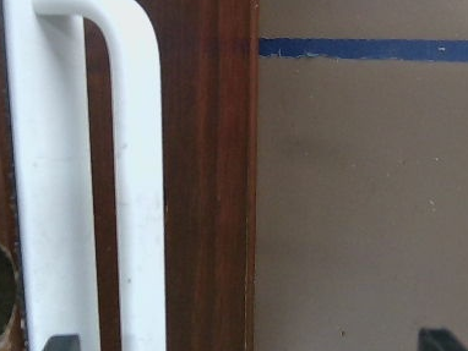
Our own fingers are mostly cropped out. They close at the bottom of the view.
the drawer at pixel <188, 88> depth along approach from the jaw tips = 0.078 meters
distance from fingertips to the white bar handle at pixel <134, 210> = 0.051 meters
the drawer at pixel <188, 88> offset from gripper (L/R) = left 0.019 meters
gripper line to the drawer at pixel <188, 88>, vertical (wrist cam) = up 0.071 meters
